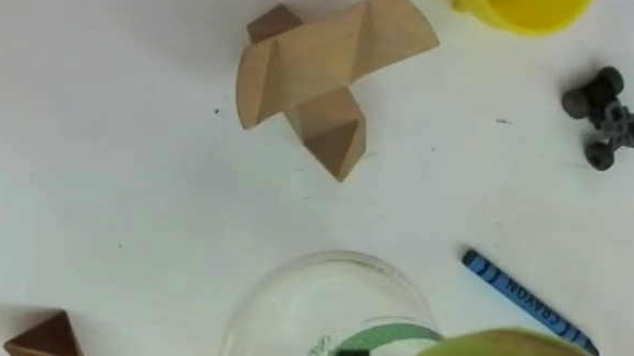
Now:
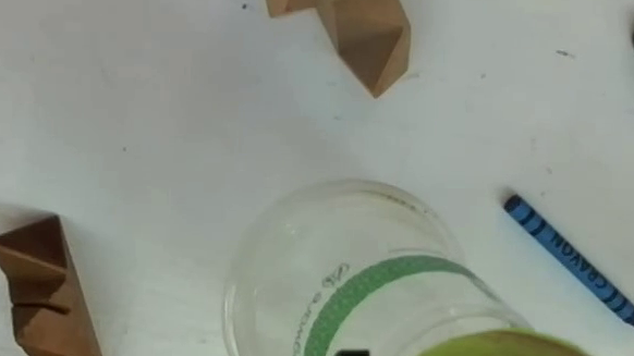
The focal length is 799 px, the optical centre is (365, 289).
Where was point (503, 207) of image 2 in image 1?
[461, 261]
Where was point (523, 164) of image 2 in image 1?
[476, 222]
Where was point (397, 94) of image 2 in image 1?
[358, 173]
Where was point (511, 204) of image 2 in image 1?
[468, 257]
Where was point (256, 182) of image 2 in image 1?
[239, 262]
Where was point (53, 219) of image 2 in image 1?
[61, 314]
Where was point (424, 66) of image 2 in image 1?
[380, 147]
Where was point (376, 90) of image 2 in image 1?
[340, 175]
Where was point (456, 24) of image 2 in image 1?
[405, 106]
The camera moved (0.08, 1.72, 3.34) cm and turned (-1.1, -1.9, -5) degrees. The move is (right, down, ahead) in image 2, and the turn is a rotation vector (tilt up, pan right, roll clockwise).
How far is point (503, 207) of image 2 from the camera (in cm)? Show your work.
Same point in image 1: (461, 261)
Lens distortion: small
Corrected for the turn = (461, 261) rotated by (1.1, 1.9, 5) degrees = (491, 255)
Shift in y = 255 − 207 = 48 px
Pixels from centre = 255 − 289 = -34 px
Depth = (focal length × move down − pixels from centre × move ahead) ÷ shift = (799 × 1.72 − (-34) × 3.34) ÷ 48 = (1374.28 − (-113.56)) ÷ 48 = 1487.84 ÷ 48 = 31.0 cm
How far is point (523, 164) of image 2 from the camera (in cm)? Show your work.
Same point in image 1: (476, 222)
Lens distortion: small
Corrected for the turn = (476, 222) rotated by (1.1, 1.9, 5) degrees = (509, 217)
Shift in y = 217 − 164 = 53 px
Pixels from centre = 217 − 289 = -72 px
Depth = (focal length × move down − pixels from centre × move ahead) ÷ shift = (799 × 1.72 − (-72) × 3.34) ÷ 53 = (1374.28 − (-240.48)) ÷ 53 = 1614.76 ÷ 53 = 30.5 cm
